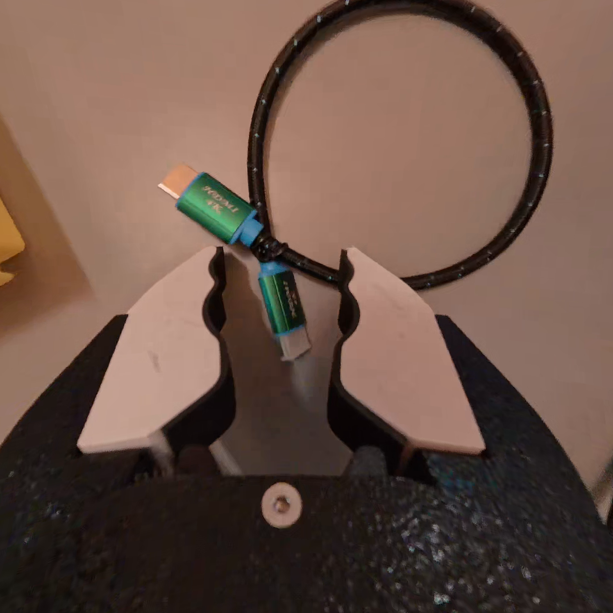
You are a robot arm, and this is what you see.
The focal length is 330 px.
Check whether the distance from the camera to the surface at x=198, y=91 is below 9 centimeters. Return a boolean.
false
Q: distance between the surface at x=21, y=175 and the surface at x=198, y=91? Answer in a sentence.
They're about 9.1 centimeters apart.
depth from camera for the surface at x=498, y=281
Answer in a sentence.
It's 15.8 centimeters away.
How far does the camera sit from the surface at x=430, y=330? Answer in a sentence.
The camera is 8.9 centimeters from the surface at x=430, y=330.
